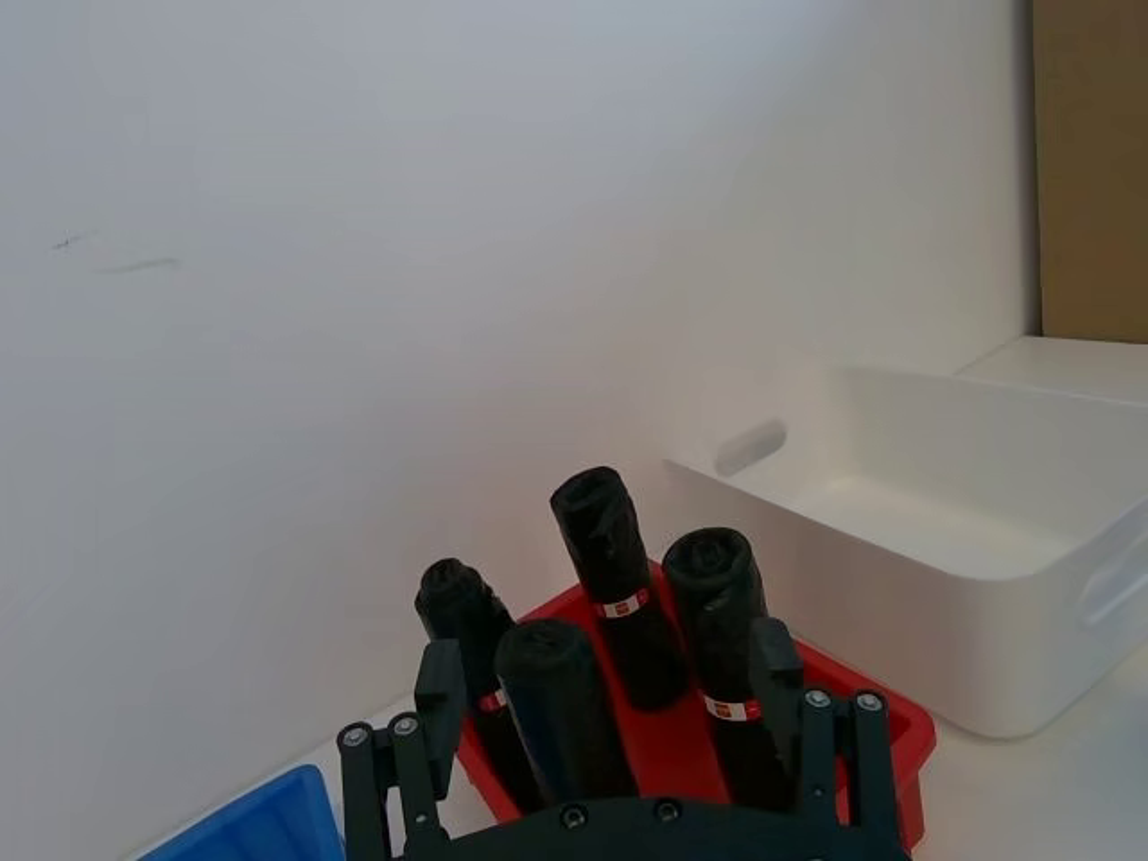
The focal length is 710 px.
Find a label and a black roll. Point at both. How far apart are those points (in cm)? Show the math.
Label: pixel (623, 608), depth ≈ 41.4 cm
Black roll: pixel (592, 506), depth ≈ 39.1 cm
Difference across the image ≈ 6.5 cm
Depth difference = 41.4 - 39.1 = 2.3 cm
Distance = sqrt(difference across the image^2 + depth difference^2) = sqrt(6.5^2 + 2.3^2) = 6.9 cm
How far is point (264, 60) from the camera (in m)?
0.420
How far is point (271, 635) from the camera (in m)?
0.481
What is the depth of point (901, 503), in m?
0.577
